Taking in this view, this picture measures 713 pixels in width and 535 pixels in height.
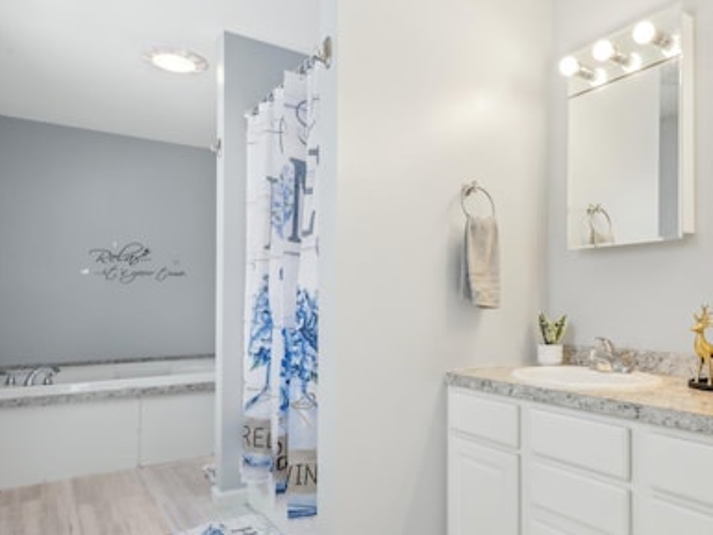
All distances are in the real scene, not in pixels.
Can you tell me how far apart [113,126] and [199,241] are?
1106mm

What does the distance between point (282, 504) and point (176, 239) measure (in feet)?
10.5

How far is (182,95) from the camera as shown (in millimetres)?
3966

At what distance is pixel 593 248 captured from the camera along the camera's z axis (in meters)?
1.97

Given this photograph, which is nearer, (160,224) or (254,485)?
(254,485)

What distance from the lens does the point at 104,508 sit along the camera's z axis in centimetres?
286

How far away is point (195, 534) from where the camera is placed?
8.06ft

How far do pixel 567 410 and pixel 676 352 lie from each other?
579 millimetres

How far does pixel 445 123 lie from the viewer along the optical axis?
6.38ft

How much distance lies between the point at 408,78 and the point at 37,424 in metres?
2.93

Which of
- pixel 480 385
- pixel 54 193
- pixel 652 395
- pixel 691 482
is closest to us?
pixel 691 482

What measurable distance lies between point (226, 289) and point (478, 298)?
1626 millimetres

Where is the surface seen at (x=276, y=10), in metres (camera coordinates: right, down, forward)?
(-0.36, -1.23, 2.81)

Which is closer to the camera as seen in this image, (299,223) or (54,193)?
(299,223)

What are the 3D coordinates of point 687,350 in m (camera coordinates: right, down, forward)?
(1.10, 0.27, 1.63)

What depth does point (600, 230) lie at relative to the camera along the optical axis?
6.35 ft

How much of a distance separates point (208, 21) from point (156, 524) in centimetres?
249

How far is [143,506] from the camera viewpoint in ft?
9.38

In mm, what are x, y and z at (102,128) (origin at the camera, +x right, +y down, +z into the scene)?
(-2010, -1099, 4815)

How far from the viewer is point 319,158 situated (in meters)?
1.88

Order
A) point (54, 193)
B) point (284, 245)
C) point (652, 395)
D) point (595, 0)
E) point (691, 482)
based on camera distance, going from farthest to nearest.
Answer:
1. point (54, 193)
2. point (284, 245)
3. point (595, 0)
4. point (652, 395)
5. point (691, 482)

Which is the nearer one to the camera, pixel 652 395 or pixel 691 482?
pixel 691 482

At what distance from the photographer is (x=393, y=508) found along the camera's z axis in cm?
174
